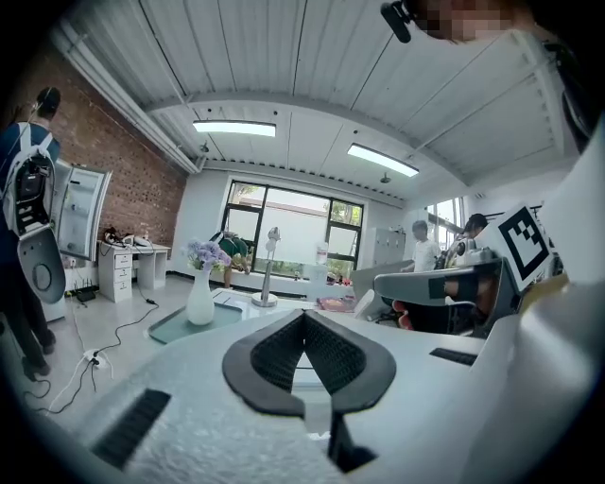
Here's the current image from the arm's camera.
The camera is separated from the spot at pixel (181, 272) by 270 centimeters.
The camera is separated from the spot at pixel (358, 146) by 160 centimeters.
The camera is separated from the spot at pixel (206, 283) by 43 centimeters.
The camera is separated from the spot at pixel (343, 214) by 367 centimeters.
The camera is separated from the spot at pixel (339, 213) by 365 centimeters.
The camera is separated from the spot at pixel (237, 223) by 334 centimeters.
